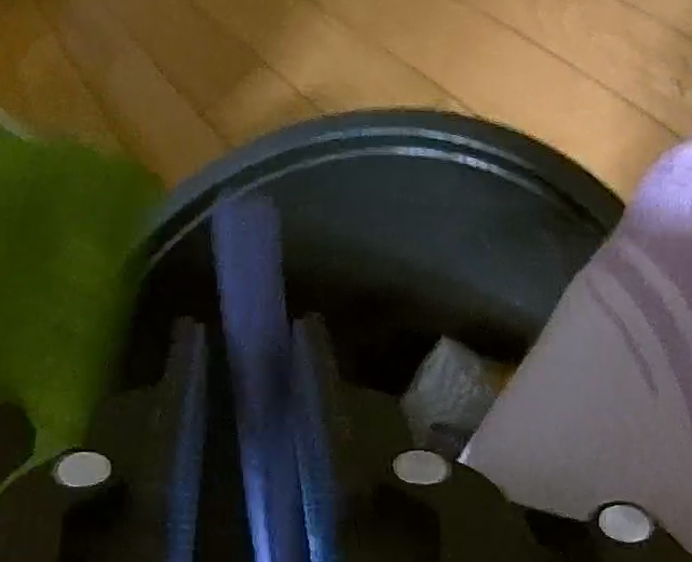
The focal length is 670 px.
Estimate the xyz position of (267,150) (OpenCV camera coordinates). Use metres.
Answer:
(-0.037, -0.062, 0.314)

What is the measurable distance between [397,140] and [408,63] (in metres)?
0.54

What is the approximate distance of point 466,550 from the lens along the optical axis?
0.234 feet

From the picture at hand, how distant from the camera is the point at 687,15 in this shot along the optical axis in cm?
69.8

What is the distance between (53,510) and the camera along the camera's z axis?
0.232 feet

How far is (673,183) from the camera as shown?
0.381 ft

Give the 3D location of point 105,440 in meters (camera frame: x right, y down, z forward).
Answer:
(-0.033, 0.023, 0.088)

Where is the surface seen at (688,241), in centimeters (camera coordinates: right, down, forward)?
(6.2, -0.5, 11.1)

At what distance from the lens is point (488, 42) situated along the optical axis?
77.1 cm

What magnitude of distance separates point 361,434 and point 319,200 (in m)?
0.25

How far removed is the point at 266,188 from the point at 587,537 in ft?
0.88

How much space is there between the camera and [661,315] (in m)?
0.11

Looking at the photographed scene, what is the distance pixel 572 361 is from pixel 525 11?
76.5 centimetres

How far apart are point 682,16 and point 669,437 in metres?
0.77

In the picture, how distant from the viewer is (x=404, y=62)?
2.617 ft

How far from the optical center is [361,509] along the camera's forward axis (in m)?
0.08

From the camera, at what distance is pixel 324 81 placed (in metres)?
0.82
